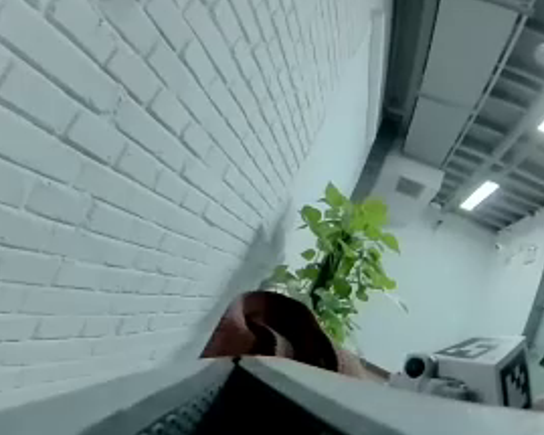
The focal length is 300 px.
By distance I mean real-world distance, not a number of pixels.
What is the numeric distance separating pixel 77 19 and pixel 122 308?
64.2cm

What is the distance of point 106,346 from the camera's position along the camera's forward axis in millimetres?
692

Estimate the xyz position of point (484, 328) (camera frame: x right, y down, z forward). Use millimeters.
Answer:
(3312, 1696, 4156)

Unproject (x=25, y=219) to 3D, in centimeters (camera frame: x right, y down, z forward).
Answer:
(-38.5, 0.3, 39.0)

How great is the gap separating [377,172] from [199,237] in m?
3.328

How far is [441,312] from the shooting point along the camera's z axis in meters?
4.363

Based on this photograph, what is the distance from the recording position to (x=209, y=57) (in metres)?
0.627

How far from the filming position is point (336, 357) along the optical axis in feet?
0.538

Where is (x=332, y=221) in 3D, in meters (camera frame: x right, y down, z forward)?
(0.305, 0.020, 1.531)

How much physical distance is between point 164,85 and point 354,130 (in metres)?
2.144

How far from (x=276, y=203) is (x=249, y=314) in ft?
4.066

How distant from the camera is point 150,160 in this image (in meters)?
0.600

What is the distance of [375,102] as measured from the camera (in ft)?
8.420

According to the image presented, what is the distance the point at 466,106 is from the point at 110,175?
10.230 feet

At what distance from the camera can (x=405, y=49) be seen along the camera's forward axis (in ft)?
8.912

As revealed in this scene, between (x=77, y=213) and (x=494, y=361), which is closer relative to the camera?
(x=494, y=361)

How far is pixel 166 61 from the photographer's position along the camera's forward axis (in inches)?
20.71

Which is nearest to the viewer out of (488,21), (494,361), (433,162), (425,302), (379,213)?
(494,361)

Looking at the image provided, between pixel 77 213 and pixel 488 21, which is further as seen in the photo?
pixel 488 21

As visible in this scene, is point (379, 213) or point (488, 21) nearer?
point (379, 213)

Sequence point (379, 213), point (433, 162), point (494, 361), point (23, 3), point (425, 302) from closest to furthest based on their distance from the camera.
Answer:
point (494, 361) → point (23, 3) → point (379, 213) → point (433, 162) → point (425, 302)

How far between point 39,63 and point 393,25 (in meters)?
3.000

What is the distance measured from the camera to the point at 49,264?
0.460 meters
